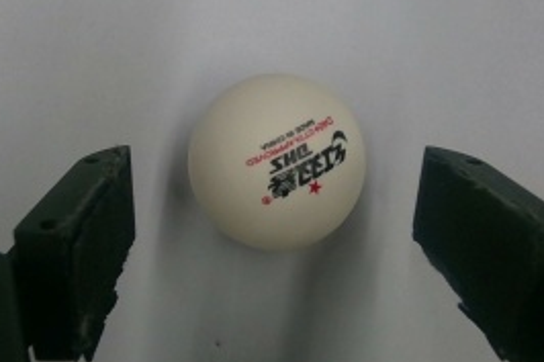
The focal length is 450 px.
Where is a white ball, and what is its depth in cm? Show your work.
Position in the image: (277, 158)
Edges: (189, 161), (365, 161)
Apparent span = 365 - 189 = 176 px
Physical span ≈ 3.7 cm
Depth = focal length × physical span / apparent span = 450 × 3.7 / 176 = 9.5 cm
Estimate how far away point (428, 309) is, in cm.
12.1
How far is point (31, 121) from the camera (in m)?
0.130
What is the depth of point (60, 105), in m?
0.131
